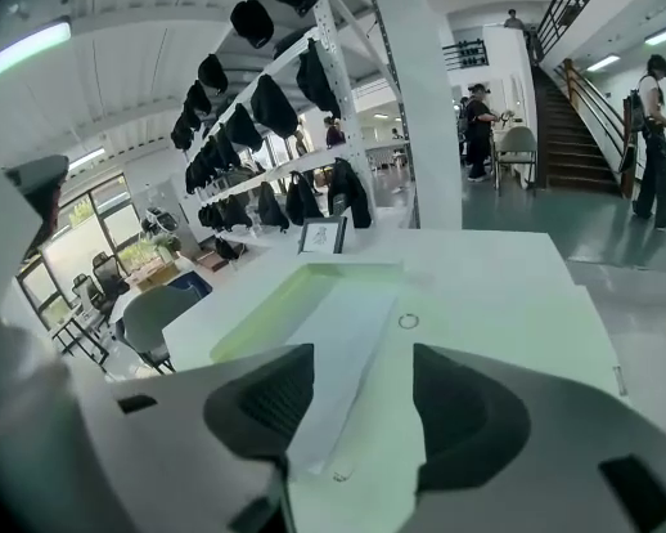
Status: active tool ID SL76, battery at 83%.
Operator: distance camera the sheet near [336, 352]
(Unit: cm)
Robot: 26.0cm.
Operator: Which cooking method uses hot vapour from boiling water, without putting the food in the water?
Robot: Steaming
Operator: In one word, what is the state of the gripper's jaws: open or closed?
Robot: Open
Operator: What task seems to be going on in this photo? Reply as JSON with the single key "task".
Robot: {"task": "working with items on a white tabletop, near a pale green shape and a white strip"}
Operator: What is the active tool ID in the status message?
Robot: The active tool ID is SL76.
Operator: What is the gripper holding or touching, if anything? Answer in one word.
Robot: Nothing
